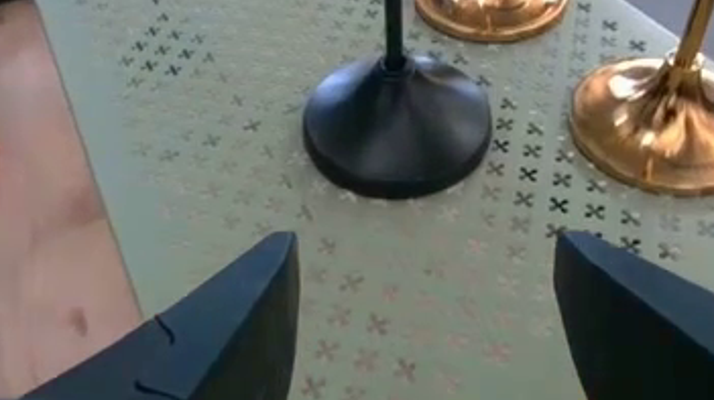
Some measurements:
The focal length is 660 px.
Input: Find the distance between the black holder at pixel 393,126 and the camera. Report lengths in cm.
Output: 21.8
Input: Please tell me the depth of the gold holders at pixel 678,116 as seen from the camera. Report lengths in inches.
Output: 8.5
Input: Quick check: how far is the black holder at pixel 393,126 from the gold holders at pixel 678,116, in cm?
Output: 9.6
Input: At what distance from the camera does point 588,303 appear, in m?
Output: 0.093
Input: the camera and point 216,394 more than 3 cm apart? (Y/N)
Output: Y
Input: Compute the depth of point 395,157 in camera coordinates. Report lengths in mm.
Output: 216
